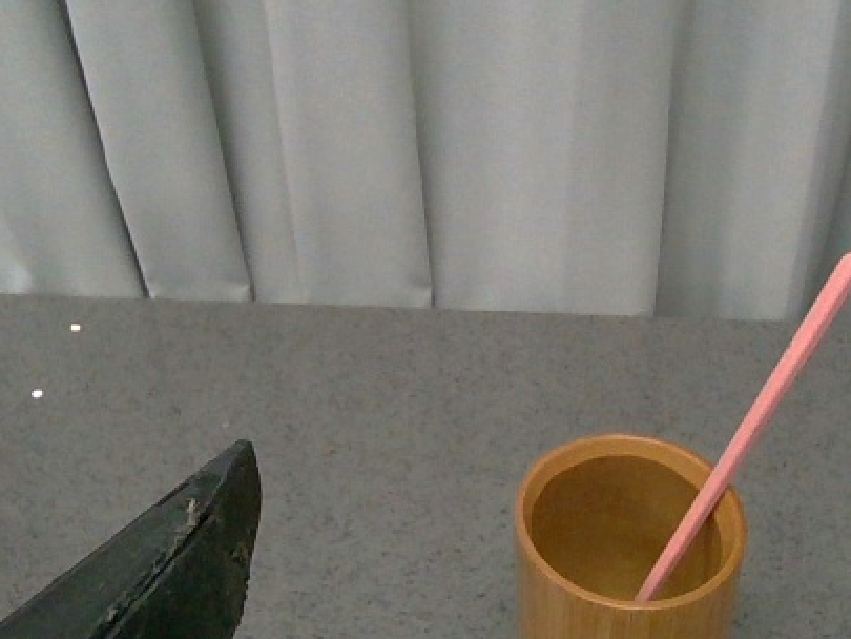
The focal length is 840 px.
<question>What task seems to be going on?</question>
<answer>The gripper seems to be putting a stick into a cup or taking it out.</answer>
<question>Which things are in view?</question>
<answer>A wooden cup, a pink stick, a grey surface, a grey curtain and a dark gripper finger.</answer>
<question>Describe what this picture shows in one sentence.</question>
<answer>A round wooden cup with a pink stick leaning in it stands on a speckled grey surface in front of a pale grey curtain, with a dark gripper finger at the lower left.</answer>
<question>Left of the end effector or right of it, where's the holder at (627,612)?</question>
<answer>Right.</answer>
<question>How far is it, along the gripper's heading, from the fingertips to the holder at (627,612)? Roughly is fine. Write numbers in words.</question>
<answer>Ten centimetres.</answer>
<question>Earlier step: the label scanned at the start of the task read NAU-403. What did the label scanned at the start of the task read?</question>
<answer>NAU-403</answer>
